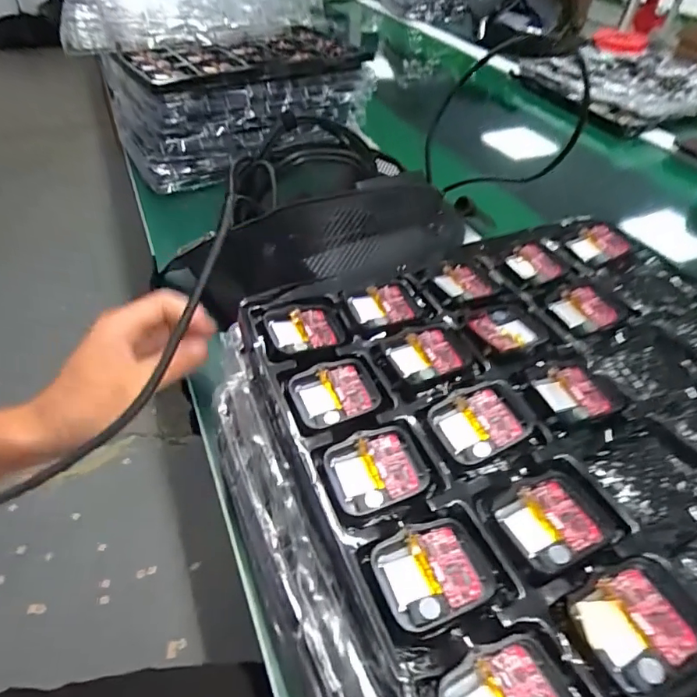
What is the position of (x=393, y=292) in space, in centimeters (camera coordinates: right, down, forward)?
(2.8, -3.5, 31.0)

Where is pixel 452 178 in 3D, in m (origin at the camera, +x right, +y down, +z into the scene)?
(0.182, -0.297, 0.870)

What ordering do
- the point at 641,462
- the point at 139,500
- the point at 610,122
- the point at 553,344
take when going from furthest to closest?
the point at 139,500 > the point at 610,122 > the point at 553,344 > the point at 641,462

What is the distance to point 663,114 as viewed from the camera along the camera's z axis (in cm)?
79.0

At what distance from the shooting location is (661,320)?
29.7 cm

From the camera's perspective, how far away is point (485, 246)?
1.138 feet

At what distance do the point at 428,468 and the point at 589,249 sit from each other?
0.22 m

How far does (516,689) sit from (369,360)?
0.16m

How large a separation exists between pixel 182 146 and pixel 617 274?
18.86 inches

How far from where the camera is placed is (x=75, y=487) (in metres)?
1.12

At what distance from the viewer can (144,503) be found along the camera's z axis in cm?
109.9

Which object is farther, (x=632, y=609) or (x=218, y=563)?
(x=218, y=563)

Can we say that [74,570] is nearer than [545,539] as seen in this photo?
No

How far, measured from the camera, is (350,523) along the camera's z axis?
21.3 cm

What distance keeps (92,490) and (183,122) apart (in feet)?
2.93

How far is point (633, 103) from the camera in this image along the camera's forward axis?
0.79m

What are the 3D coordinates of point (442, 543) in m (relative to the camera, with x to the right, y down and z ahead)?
(0.039, 0.081, 0.208)

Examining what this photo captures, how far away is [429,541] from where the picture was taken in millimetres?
208

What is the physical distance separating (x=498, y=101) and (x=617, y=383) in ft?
3.07

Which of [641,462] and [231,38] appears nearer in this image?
[641,462]

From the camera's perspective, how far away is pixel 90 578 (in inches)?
38.32

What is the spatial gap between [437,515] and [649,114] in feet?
2.75

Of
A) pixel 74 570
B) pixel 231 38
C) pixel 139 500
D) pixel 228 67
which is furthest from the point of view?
pixel 139 500
